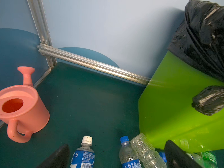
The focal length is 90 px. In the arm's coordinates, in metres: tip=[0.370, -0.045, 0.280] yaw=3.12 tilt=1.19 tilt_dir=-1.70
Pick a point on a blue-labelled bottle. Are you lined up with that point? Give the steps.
Blue-labelled bottle: pixel (83, 157)
Where the gripper would land if lowered straight down: (91, 167)
Gap right in the image ≈ -0.030 m
Gap up in the image ≈ 0.016 m
Image right, in the arm's axes = (cos(yaw), sin(yaw)) = (cos(3.12), sin(3.12)) = (-1.000, 0.022)
Image up, in the arm's axes = (-sin(yaw), cos(yaw)) = (-0.022, -1.000)
Move = gap right × image right + gap up × image up = -0.030 × (-1.000, 0.022) + 0.016 × (-0.022, -1.000) = (0.030, -0.017) m
Target = tip + move = (0.370, -0.045) + (0.030, -0.017) = (0.400, -0.062) m
Distance to move = √(0.030² + (-0.017)²) = 0.034 m
Lined up (within 0.02 m)? 0.034 ≥ 0.02, so no
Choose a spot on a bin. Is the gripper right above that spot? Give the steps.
Bin: pixel (186, 109)
Where the gripper would land if lowered straight down: (91, 167)
Gap right in the image ≈ 0.160 m
Gap up in the image ≈ 0.075 m
Image right, in the arm's axes = (cos(yaw), sin(yaw)) = (cos(3.12), sin(3.12)) = (-1.000, 0.022)
Image up, in the arm's axes = (-sin(yaw), cos(yaw)) = (-0.022, -1.000)
Move = gap right × image right + gap up × image up = 0.160 × (-1.000, 0.022) + 0.075 × (-0.022, -1.000) = (-0.162, -0.071) m
Target = tip + move = (0.370, -0.045) + (-0.162, -0.071) = (0.208, -0.116) m
Distance to move = √((-0.162)² + (-0.071)²) = 0.177 m
Lined up (within 0.02 m)? 0.177 ≥ 0.02, so no
